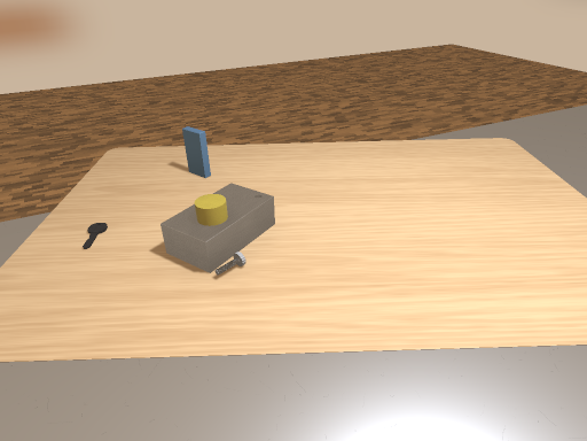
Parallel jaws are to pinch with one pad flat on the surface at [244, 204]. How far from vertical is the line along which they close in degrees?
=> 0
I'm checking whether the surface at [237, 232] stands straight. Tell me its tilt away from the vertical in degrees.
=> 0
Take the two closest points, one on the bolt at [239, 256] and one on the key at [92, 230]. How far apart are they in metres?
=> 0.152
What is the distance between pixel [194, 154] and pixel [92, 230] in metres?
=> 0.173
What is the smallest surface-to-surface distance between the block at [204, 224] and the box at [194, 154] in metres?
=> 0.101
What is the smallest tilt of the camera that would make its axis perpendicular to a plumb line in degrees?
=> 31
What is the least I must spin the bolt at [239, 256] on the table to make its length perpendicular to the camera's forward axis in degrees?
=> 47
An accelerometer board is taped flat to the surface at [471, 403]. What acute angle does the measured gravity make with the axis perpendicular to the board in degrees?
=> 0
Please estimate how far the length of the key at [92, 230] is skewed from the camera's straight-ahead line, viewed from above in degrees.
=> 2
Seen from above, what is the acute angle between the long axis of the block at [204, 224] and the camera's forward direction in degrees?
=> 35
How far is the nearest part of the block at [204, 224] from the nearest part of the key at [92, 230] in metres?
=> 0.085
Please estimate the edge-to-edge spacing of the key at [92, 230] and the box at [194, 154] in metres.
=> 0.152
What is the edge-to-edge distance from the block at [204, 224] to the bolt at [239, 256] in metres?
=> 0.009
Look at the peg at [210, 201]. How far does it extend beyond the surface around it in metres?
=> 0.019
